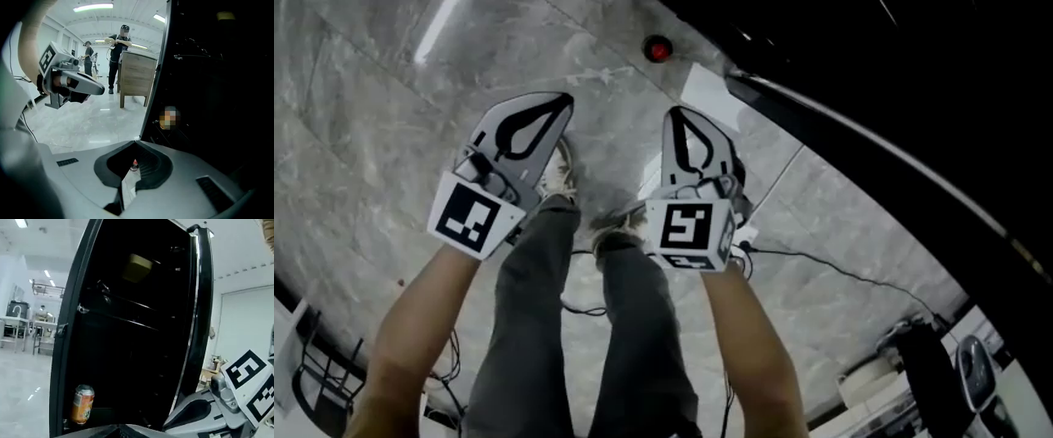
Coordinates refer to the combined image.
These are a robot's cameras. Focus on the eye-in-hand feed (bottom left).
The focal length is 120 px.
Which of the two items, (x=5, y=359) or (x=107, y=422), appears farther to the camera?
(x=5, y=359)

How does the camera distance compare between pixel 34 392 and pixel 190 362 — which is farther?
pixel 34 392

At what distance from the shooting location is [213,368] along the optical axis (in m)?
2.577

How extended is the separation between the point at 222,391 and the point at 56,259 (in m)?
4.374

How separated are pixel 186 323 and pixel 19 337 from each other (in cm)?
389.7

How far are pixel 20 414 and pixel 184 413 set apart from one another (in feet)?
2.962

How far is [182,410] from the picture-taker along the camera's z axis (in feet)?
0.600

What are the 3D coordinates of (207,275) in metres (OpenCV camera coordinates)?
(0.246, -0.196, 0.417)

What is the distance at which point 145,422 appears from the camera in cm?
37.6

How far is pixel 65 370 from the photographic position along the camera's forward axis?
0.227 metres

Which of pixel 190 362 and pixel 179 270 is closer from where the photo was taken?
pixel 190 362

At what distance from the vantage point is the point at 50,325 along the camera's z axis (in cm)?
237.2

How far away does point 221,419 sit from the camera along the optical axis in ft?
0.418

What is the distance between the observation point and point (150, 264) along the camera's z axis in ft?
1.774

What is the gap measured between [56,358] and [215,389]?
318 mm

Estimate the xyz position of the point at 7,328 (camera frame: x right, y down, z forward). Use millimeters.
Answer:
(-3332, -250, 2254)

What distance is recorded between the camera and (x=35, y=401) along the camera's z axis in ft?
2.015

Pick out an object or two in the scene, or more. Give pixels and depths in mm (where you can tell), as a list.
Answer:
- orange can (82, 403): 277 mm
- fridge door (94, 299)
